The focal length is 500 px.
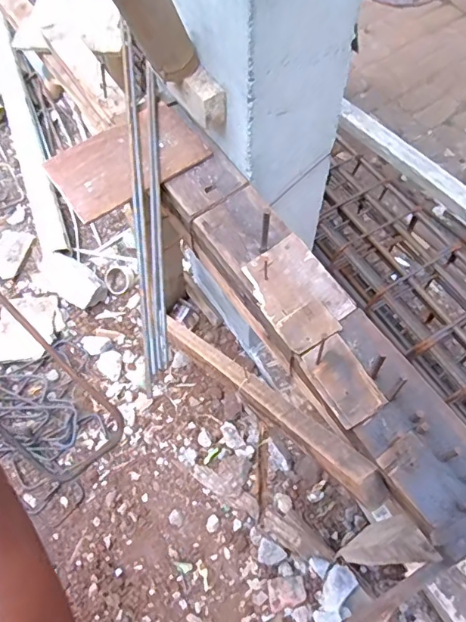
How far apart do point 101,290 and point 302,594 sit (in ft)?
3.248

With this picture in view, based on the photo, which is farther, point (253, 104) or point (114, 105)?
point (114, 105)

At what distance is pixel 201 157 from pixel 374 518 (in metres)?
0.949

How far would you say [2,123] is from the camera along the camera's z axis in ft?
5.778

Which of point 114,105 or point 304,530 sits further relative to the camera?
point 304,530

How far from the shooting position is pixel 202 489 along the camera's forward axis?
1.273m

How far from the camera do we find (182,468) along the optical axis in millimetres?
1301

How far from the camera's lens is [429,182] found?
4.644 feet

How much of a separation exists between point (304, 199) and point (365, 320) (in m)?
0.364

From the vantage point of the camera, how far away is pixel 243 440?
4.312 feet

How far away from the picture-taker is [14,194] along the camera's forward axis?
167.4cm

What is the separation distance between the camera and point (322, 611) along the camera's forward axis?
1134 millimetres

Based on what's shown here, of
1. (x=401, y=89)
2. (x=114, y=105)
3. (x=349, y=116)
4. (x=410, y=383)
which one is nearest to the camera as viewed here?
(x=410, y=383)

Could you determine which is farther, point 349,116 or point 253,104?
point 349,116

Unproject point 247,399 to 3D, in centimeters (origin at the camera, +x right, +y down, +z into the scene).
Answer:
(2.6, 15.8, 89.2)

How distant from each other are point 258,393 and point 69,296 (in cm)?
87.0

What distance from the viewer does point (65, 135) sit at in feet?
5.845

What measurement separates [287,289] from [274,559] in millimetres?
782

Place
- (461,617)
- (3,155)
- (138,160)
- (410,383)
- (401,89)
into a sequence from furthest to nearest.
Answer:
(401,89)
(3,155)
(461,617)
(138,160)
(410,383)

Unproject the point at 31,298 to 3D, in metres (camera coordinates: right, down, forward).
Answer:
(-0.606, -0.038, 1.498)

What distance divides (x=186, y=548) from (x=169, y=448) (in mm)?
248

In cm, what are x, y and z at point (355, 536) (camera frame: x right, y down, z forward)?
(30.2, 55.3, 122.5)

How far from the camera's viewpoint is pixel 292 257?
72.8 centimetres
